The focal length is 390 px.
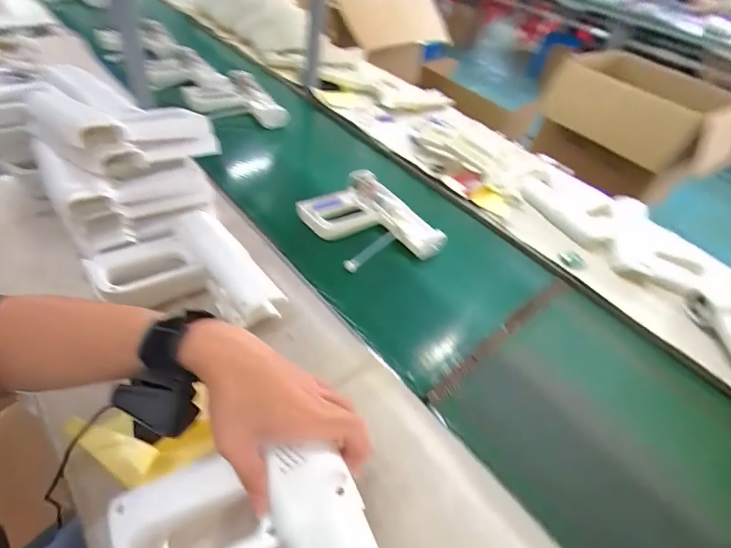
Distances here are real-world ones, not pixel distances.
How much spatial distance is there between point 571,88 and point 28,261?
1392mm

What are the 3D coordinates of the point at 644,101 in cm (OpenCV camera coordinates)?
(81.9, -50.6, 114.7)

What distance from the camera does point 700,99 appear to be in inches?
51.25

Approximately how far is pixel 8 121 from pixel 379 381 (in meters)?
0.641

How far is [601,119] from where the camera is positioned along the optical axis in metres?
1.218

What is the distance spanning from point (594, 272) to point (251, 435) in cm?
69.3

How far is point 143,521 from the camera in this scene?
0.313m

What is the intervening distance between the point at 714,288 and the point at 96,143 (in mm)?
1080

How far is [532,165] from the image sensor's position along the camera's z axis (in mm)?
919

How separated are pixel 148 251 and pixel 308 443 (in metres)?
0.378

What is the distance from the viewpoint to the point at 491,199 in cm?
86.3

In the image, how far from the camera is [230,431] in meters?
0.294

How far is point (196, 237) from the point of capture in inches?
22.27

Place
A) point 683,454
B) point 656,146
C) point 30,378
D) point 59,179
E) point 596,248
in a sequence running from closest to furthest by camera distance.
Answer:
point 30,378 → point 59,179 → point 683,454 → point 596,248 → point 656,146

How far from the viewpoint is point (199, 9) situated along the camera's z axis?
4.540 feet

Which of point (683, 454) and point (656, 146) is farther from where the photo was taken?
point (656, 146)

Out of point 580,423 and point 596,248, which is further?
point 596,248

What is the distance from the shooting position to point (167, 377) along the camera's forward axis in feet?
1.005

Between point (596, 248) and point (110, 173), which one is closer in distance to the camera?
point (110, 173)

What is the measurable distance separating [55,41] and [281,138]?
24.60 inches

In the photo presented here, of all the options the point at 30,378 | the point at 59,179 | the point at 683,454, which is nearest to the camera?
the point at 30,378

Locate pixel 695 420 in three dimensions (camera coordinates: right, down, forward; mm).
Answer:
(487, 216, 577)

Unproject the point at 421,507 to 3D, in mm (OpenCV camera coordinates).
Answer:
(59, 245, 411)
